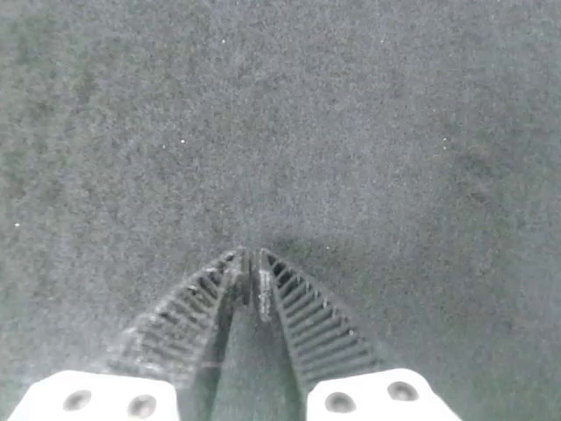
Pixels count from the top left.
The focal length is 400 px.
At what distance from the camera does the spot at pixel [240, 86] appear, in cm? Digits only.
14.3
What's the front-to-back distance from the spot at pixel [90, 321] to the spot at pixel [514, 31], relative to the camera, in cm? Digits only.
2.2
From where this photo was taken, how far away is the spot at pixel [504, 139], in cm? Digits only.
14.9
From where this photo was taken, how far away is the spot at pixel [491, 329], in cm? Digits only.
14.2
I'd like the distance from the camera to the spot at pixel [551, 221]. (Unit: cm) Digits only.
14.8
